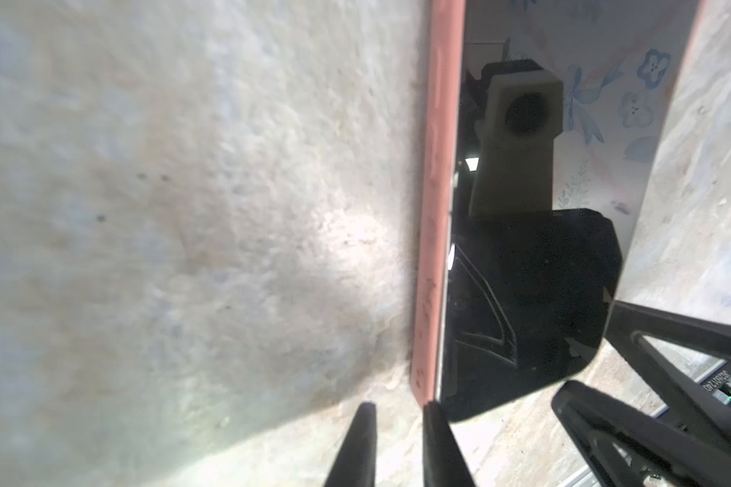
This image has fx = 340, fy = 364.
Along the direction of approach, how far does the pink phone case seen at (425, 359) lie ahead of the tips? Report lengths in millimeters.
10 millimeters
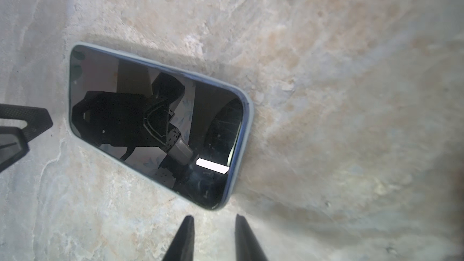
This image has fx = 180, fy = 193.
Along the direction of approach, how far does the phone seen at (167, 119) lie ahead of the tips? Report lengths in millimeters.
41 millimeters
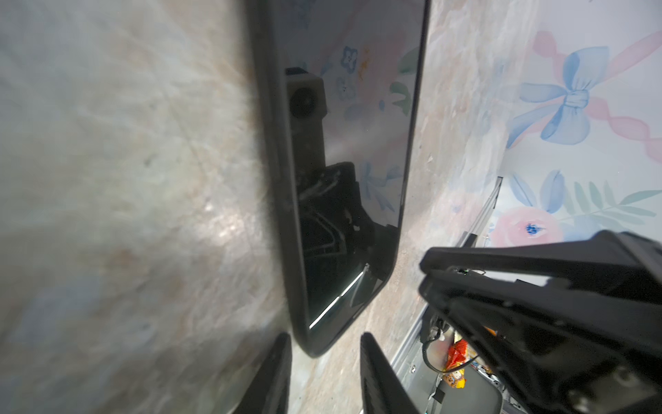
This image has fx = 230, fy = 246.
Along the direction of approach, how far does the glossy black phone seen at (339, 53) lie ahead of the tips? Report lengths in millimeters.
17 millimeters
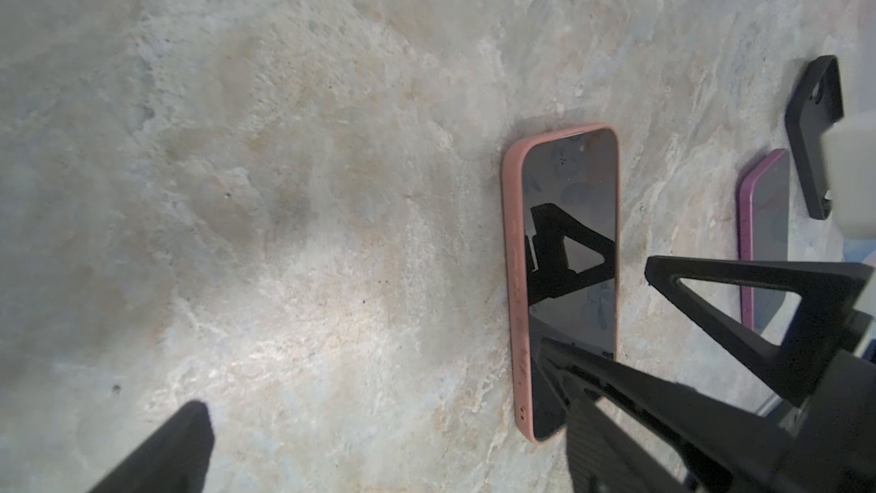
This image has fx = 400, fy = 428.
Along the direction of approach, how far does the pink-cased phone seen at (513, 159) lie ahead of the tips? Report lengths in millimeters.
102 millimeters
